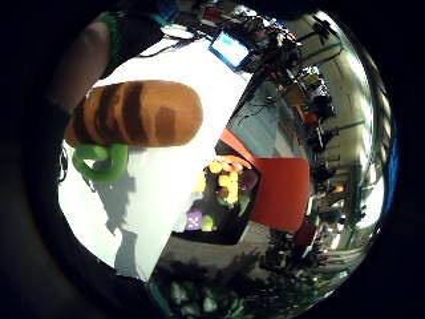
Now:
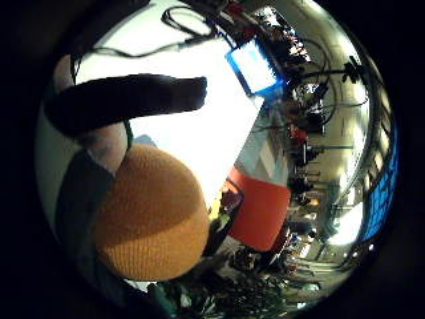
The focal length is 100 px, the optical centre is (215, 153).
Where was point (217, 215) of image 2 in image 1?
[236, 198]
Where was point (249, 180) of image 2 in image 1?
[263, 158]
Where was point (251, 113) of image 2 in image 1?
[240, 83]
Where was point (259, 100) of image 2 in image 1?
[246, 75]
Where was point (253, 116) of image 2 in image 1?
[241, 84]
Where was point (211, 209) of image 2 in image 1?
[229, 190]
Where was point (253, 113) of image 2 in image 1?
[241, 82]
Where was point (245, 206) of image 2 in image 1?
[263, 184]
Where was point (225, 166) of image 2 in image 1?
[222, 114]
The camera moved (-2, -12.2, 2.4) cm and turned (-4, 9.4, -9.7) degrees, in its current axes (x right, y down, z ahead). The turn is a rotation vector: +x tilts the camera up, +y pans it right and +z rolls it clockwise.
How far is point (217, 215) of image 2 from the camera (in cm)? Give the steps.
Same point in image 1: (236, 198)
Lens distortion: too large to triangulate
Depth: about 46.1 cm
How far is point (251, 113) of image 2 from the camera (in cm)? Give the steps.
Same point in image 1: (240, 83)
Lens distortion: too large to triangulate
Depth: about 23.6 cm
